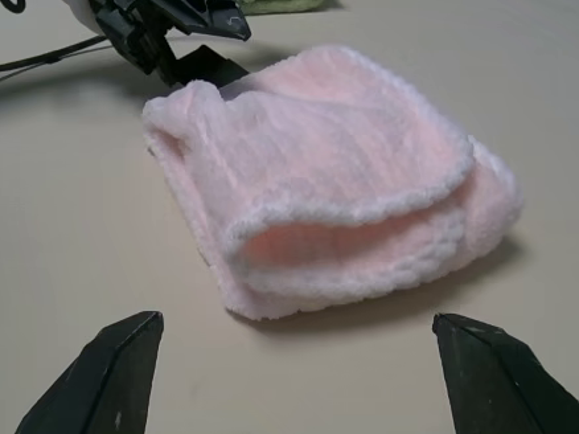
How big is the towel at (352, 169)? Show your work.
Real size ≈ 13.0 cm
Edge pixels: (185, 218), (471, 136)
Apparent size = √((471 - 185)² + (218 - 136)²) = 298 px
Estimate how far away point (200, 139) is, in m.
0.231
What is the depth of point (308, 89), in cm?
26.8
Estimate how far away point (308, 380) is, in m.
0.184
